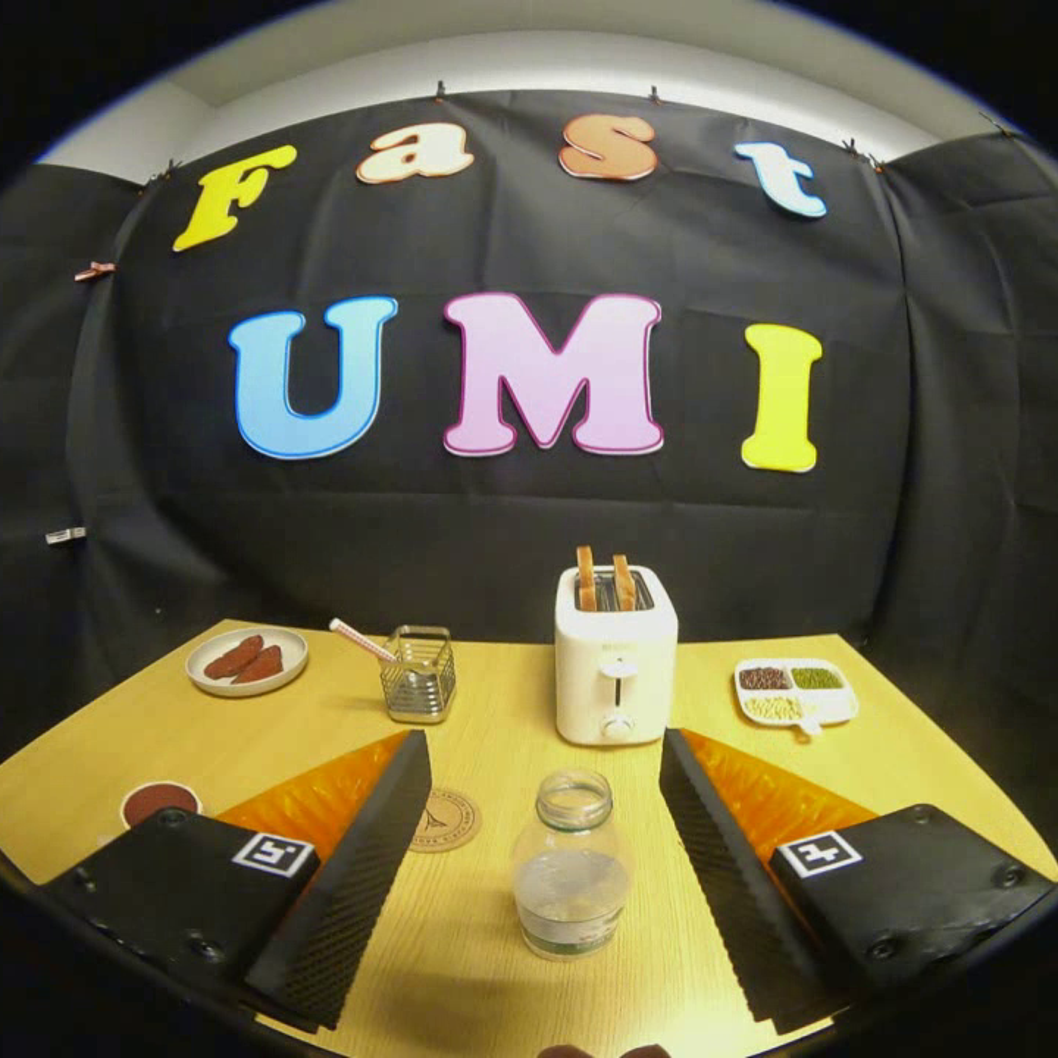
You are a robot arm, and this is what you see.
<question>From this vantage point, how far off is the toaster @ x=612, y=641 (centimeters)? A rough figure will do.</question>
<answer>43 centimeters.</answer>
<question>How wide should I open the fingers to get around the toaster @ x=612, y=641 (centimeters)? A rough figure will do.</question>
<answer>11 centimeters.</answer>
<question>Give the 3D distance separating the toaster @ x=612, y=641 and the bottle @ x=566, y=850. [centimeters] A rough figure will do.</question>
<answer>27 centimeters.</answer>
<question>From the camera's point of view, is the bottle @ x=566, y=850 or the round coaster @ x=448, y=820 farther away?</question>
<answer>The round coaster.</answer>
